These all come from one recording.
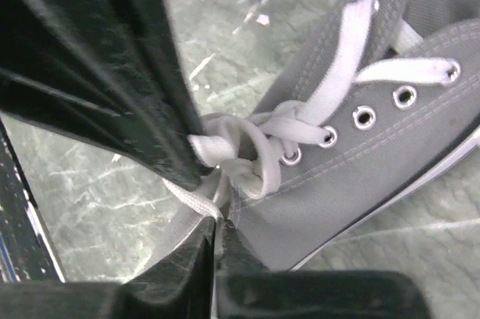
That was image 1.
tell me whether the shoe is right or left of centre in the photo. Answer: right
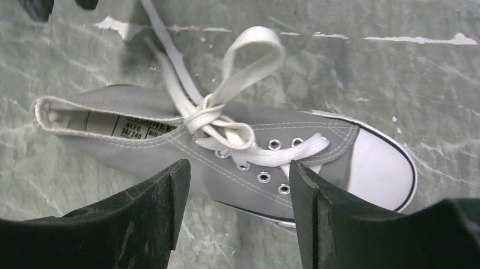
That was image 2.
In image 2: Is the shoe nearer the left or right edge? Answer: left
